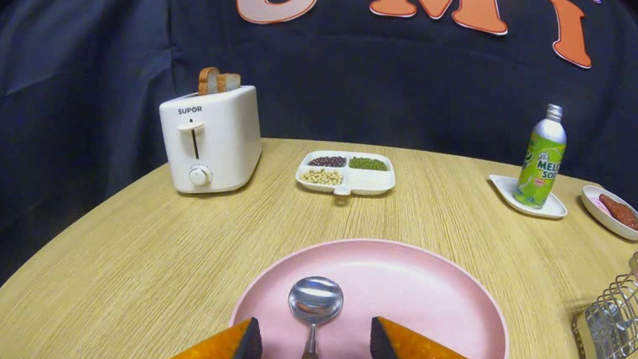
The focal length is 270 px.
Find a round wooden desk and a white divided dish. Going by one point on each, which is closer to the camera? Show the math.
Round wooden desk: pixel (142, 269), depth ≈ 24.5 cm
White divided dish: pixel (347, 174), depth ≈ 42.8 cm
Compare the depths: 24.5 < 42.8
Closer to the camera: round wooden desk
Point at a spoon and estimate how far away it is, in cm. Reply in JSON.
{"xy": [309, 353], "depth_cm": 15.1}
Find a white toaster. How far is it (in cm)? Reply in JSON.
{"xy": [210, 139], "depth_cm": 34.0}
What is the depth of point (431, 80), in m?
0.552
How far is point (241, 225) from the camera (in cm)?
32.9
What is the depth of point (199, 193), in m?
0.404
